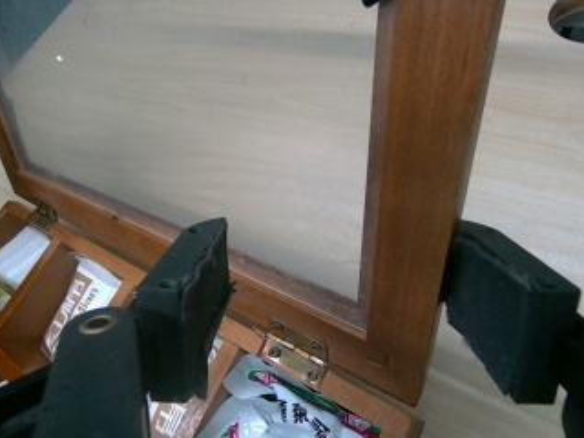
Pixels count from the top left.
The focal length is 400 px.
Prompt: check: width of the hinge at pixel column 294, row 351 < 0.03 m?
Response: yes

